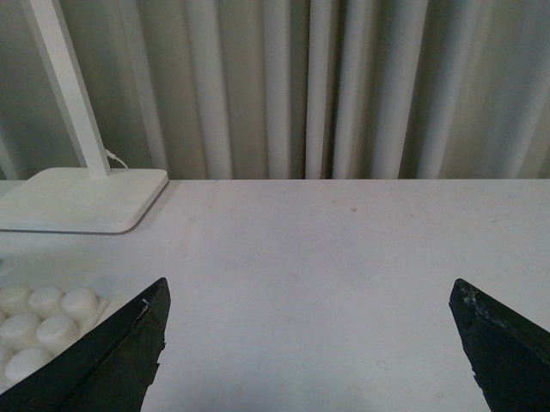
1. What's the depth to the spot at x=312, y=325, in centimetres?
30.0 centimeters.
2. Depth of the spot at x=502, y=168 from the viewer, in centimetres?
56.2 centimeters.
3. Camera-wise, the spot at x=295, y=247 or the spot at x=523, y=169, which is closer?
The spot at x=295, y=247.
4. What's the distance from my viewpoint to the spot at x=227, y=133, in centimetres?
55.2 centimeters.
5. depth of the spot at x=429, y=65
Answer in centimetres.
49.6 centimeters.
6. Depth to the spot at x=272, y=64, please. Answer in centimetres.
49.4 centimeters.
